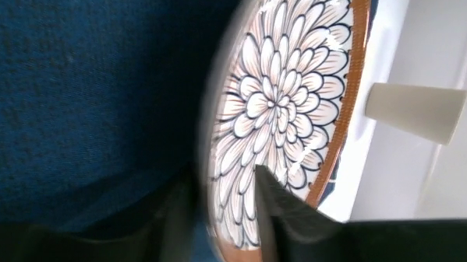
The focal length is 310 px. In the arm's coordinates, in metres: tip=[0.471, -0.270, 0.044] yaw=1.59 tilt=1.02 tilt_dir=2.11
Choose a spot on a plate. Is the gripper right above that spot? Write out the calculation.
Plate: at (284, 83)
Spot straight below the gripper: (194, 157)
Error right in the image ≈ 0.080 m
Error up in the image ≈ 0.022 m
Image right, in the arm's axes = (cos(yaw), sin(yaw)) = (cos(1.59), sin(1.59)) = (-0.019, 1.000)
Image up, in the arm's axes = (-sin(yaw), cos(yaw)) = (-1.000, -0.019)
Move = error right × image right + error up × image up = 0.080 × (-0.019, 1.000) + 0.022 × (-1.000, -0.019) = (-0.024, 0.080) m
New position = tip + move = (0.471, -0.270) + (-0.024, 0.080) = (0.447, -0.190) m
Length of the move = √((-0.024)² + 0.080²) = 0.084 m
Lined up (within 0.02 m)? 0.084 ≥ 0.02, so no
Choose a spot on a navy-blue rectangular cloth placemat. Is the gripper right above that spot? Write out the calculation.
Navy-blue rectangular cloth placemat: at (105, 33)
Spot straight below the gripper: (194, 157)
Error right in the image ≈ -0.040 m
Error up in the image ≈ 0.067 m
Image right, in the arm's axes = (cos(yaw), sin(yaw)) = (cos(1.59), sin(1.59)) = (-0.019, 1.000)
Image up, in the arm's axes = (-sin(yaw), cos(yaw)) = (-1.000, -0.019)
Move = error right × image right + error up × image up = -0.040 × (-0.019, 1.000) + 0.067 × (-1.000, -0.019) = (-0.066, -0.041) m
New position = tip + move = (0.471, -0.270) + (-0.066, -0.041) = (0.405, -0.311) m
Length of the move = √((-0.066)² + (-0.041)²) = 0.078 m
Lined up (within 0.02 m)? 0.078 ≥ 0.02, so no
